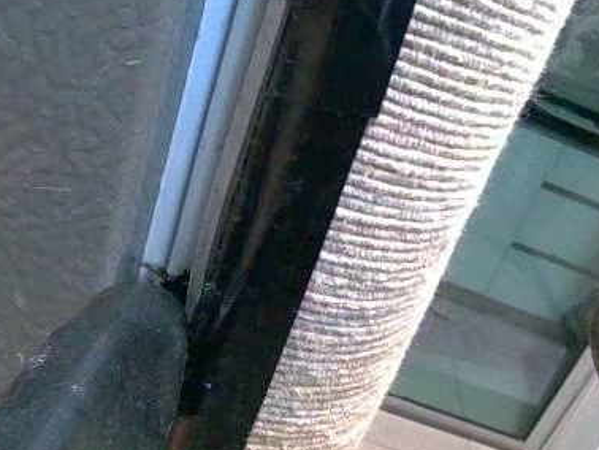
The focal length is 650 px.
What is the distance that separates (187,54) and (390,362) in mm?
56

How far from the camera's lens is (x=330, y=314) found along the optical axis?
90mm

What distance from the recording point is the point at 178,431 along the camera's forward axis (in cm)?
9.5

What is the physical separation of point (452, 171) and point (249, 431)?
49mm

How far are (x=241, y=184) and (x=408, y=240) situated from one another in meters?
0.024

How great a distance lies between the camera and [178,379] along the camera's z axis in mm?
93

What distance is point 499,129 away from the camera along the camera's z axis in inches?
3.43

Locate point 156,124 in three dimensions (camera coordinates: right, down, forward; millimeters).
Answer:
(-20, -14, 92)

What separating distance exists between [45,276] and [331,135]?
55mm

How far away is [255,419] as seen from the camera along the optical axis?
96 millimetres

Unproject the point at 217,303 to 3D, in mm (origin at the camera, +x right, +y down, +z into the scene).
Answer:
(-11, 11, 88)

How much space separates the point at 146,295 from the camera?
0.298 ft

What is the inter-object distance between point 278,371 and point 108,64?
4.8 centimetres

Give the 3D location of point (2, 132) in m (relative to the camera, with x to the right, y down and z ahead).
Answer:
(-0.041, -0.013, 0.092)

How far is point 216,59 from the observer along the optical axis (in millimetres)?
84

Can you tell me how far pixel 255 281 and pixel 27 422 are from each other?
3.3 cm

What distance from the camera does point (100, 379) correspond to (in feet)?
0.227

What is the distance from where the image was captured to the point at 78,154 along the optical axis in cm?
9.5
